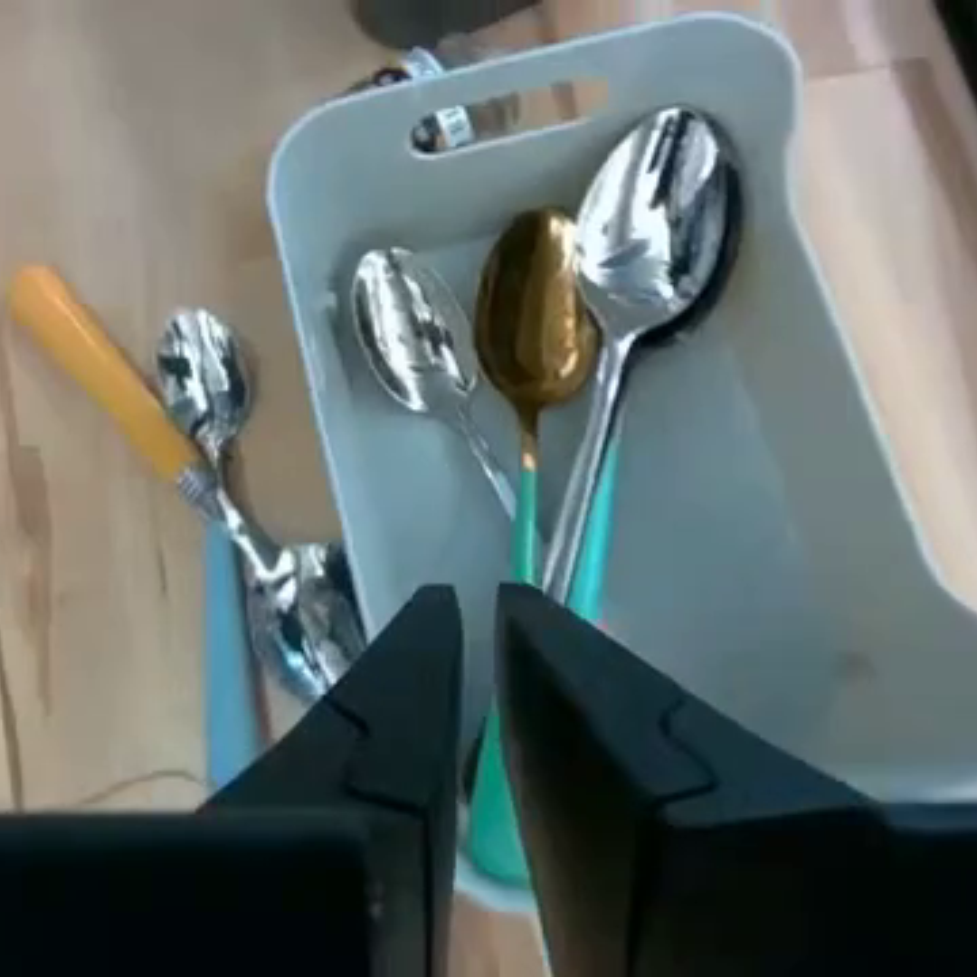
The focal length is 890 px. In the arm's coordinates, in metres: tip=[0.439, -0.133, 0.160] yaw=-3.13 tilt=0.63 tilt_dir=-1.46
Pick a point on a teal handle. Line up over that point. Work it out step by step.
Teal handle: at (495, 829)
Going straight down, the gripper lands at: (485, 691)
Error right in the picture: about 0.001 m
Error up in the picture: about -0.032 m
Picture right, in the arm's axes = (cos(yaw), sin(yaw)) = (cos(-3.13), sin(-3.13)) = (-1.000, -0.012)
Picture up, in the arm's axes = (-sin(yaw), cos(yaw)) = (0.012, -1.000)
Move = error right * picture right + error up * picture up = 0.001 * (-1.000, -0.012) + (-0.032) * (0.012, -1.000) = (-0.001, 0.032) m
Target = tip + move = (0.439, -0.133) + (-0.001, 0.032) = (0.438, -0.101) m
Length of the move = sqrt((-0.001)^2 + 0.032^2) = 0.032 m
Lined up before the move (within 0.02 m)? 0.032 >= 0.02, so no
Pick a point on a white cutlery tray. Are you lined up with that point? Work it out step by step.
White cutlery tray: at (777, 595)
Going straight down, the gripper lands at: (485, 691)
Error right in the picture: about 0.087 m
Error up in the picture: about 0.027 m
Picture right, in the arm's axes = (cos(yaw), sin(yaw)) = (cos(-3.13), sin(-3.13)) = (-1.000, -0.012)
Picture up, in the arm's axes = (-sin(yaw), cos(yaw)) = (0.012, -1.000)
Move = error right * picture right + error up * picture up = 0.087 * (-1.000, -0.012) + 0.027 * (0.012, -1.000) = (-0.087, -0.028) m
Target = tip + move = (0.439, -0.133) + (-0.087, -0.028) = (0.352, -0.161) m
Length of the move = sqrt((-0.087)^2 + (-0.028)^2) = 0.091 m
Lined up (within 0.02 m)? 0.091 >= 0.02, so no
